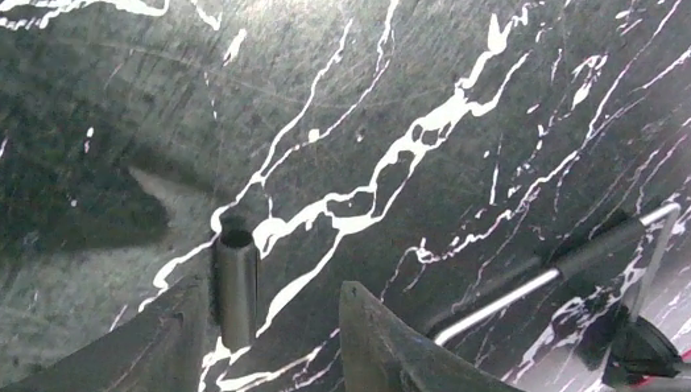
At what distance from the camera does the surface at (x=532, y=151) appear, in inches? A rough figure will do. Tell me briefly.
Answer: Measured from the camera, the surface at (x=532, y=151) is 9 in away.
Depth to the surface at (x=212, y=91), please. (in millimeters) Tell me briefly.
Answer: From where the picture was taken, the surface at (x=212, y=91) is about 137 mm away.
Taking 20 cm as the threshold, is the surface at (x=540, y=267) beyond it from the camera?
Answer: yep
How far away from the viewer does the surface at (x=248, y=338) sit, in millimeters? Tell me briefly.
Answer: The distance from the camera to the surface at (x=248, y=338) is 178 mm.
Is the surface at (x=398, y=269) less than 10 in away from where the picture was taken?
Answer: yep
